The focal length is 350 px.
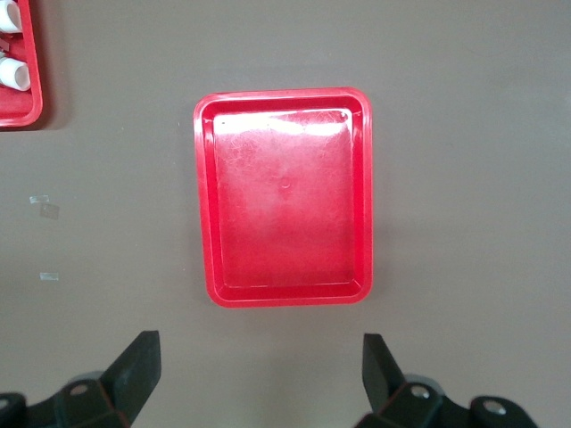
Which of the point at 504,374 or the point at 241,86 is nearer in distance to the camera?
the point at 241,86

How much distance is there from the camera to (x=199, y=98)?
1.760 feet

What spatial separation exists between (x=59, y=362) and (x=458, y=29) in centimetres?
86.0

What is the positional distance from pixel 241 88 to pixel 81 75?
250 mm

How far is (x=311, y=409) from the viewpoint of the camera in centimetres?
61.3

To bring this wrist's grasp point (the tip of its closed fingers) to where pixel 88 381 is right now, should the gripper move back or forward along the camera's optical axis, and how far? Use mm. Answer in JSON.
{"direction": "back", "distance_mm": 49}

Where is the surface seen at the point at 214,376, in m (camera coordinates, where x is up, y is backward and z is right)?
(-0.285, -0.606, -0.129)

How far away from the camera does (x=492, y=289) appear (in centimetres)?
57.7

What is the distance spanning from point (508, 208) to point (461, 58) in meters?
0.249

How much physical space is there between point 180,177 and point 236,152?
0.330 ft

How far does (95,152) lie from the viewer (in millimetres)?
551

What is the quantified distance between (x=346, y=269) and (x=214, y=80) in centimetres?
36.8

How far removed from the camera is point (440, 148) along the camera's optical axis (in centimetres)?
54.4

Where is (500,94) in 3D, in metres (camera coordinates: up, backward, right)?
(0.187, -0.531, 0.330)

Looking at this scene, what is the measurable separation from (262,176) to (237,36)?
0.216 m

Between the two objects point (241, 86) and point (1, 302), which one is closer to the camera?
point (241, 86)

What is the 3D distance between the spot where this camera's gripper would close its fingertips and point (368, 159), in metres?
0.413

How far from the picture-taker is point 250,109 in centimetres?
53.4

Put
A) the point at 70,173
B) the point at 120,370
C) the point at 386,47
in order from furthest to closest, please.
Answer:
the point at 70,173
the point at 386,47
the point at 120,370

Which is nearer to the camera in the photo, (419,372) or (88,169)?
(88,169)

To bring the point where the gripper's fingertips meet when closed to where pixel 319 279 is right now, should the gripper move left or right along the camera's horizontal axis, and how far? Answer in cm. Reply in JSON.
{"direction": "right", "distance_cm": 6.4}

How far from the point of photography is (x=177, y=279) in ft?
1.905

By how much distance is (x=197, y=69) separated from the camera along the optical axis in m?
0.530

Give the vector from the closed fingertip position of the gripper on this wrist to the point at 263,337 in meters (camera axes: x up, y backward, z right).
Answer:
(-0.151, -0.430, -0.031)

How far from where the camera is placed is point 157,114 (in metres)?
0.541

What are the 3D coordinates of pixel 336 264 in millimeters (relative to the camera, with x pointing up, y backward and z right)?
(-81, -573, 81)

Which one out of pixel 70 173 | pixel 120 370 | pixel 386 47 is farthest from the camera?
pixel 70 173
